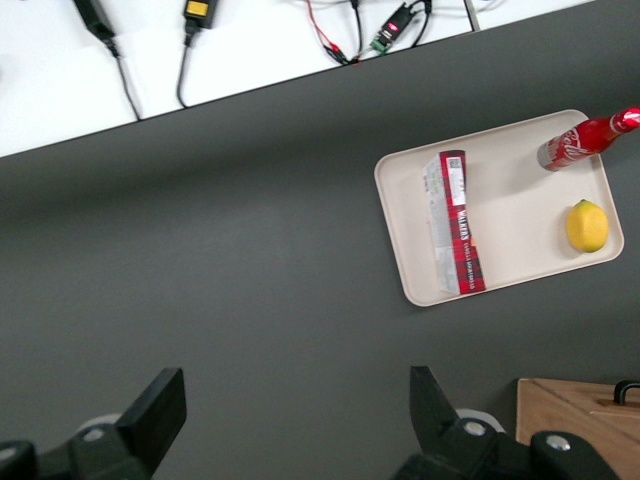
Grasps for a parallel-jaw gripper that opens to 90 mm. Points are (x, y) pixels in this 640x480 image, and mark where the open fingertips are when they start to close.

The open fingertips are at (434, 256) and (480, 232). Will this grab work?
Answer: Yes

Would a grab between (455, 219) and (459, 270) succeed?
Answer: No

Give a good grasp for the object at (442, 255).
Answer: [[431, 233], [476, 218]]

